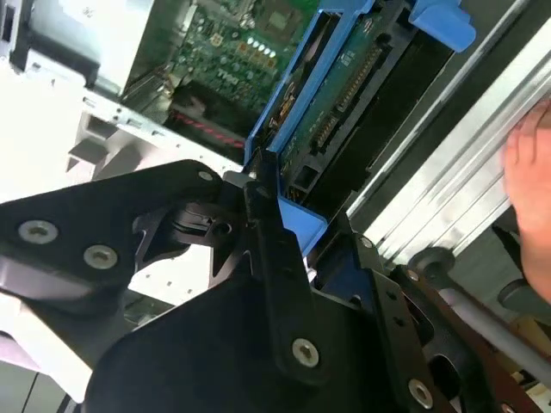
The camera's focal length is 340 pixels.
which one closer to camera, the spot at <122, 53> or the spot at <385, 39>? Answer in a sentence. The spot at <385, 39> is closer.
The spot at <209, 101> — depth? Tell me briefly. Looks like 35.8 centimetres.
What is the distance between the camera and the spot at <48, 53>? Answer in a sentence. The depth is 26.3 centimetres.
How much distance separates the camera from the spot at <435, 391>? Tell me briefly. Roughly 7.0 centimetres from the viewpoint.
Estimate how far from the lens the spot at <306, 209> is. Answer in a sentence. The camera is 12.4 centimetres from the spot at <306, 209>.
